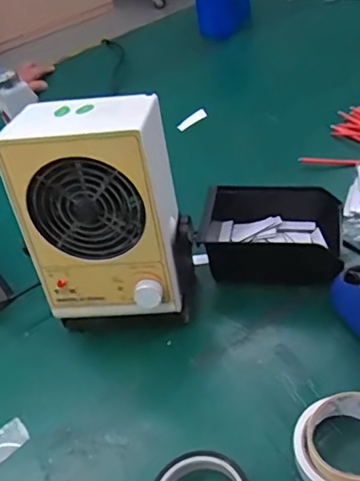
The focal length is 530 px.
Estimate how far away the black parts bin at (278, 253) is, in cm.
66.6
